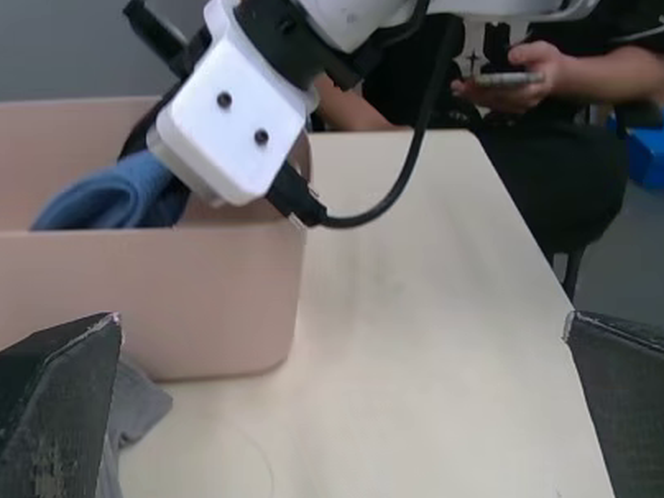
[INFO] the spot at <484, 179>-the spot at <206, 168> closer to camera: The spot at <206, 168>.
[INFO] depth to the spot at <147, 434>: 0.290 m.
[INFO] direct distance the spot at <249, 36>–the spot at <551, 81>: 0.782 m.
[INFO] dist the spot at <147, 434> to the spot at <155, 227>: 0.095 m.
